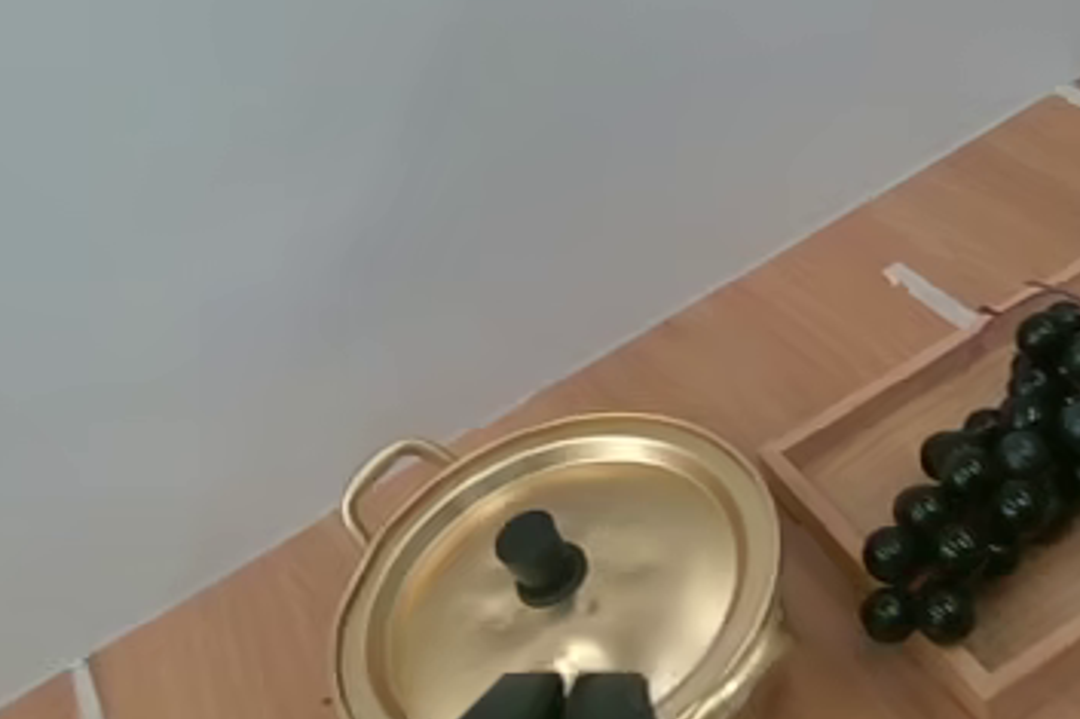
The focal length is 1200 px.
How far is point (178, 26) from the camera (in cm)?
46.3
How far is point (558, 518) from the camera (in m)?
0.453
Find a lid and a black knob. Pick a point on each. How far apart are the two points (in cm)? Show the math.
Lid: at (604, 543), depth ~ 43.6 cm
Black knob: at (543, 564), depth ~ 41.0 cm
Gap in the image plane ~ 2.0 cm
Depth gap = 43.6 - 41.0 = 2.6 cm
Straight-line distance = sqrt(gap in the image plane**2 + depth gap**2) = sqrt(2.0**2 + 2.6**2) = 3.3 cm
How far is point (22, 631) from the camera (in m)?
0.567
